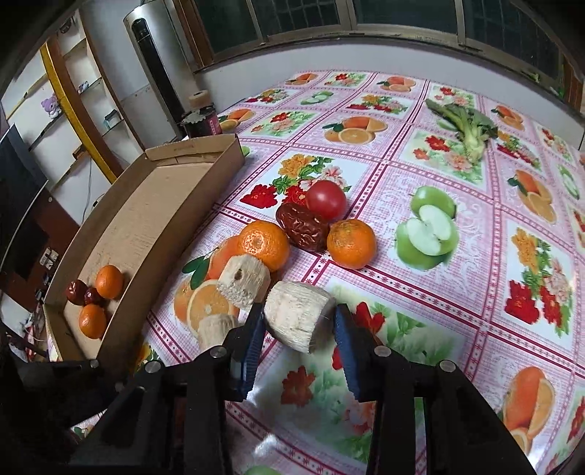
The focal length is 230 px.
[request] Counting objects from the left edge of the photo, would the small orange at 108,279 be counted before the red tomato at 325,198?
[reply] yes
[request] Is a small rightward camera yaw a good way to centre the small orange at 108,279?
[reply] no
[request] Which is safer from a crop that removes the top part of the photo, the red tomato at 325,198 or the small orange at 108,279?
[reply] the small orange
